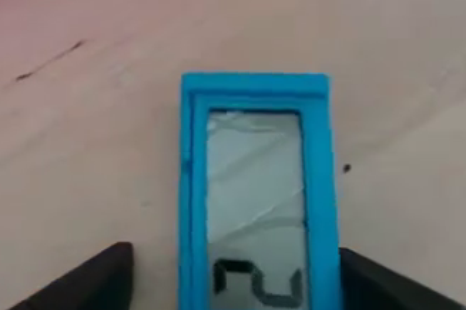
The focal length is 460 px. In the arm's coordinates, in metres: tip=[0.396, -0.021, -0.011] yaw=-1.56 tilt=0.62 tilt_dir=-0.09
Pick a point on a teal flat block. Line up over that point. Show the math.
Teal flat block: pixel (260, 209)
Spot straight below the gripper: (227, 265)
Gap right in the picture ≈ 0.003 m
Gap up in the picture ≈ 0.010 m
Picture right, in the arm's axes = (cos(yaw), sin(yaw)) = (cos(-1.56), sin(-1.56)) = (0.011, -1.000)
Picture up, in the arm's axes = (-sin(yaw), cos(yaw)) = (1.000, 0.011)
Move = gap right · picture right + gap up · picture up = 0.003 · (0.011, -1.000) + 0.010 · (1.000, 0.011) = (0.010, -0.003) m
New position = tip + move = (0.396, -0.021) + (0.010, -0.003) = (0.406, -0.024) m
Distance to move = √(0.010² + (-0.003)²) = 0.010 m
Lined up to begin with (within 0.02 m)? 0.010 < 0.02, so yes
